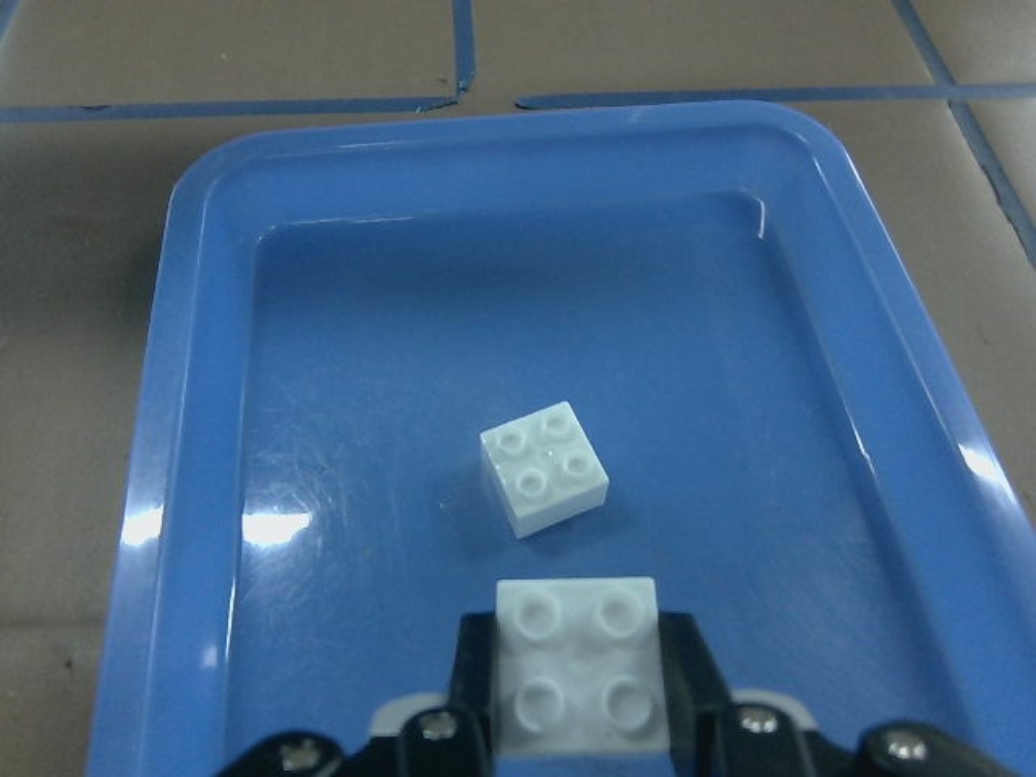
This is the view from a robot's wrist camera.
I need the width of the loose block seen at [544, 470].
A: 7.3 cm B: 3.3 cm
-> B: 3.3 cm
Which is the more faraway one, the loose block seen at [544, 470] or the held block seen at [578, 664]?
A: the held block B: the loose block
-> B: the loose block
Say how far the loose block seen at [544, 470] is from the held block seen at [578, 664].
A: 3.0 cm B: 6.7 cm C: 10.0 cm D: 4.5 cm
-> C: 10.0 cm
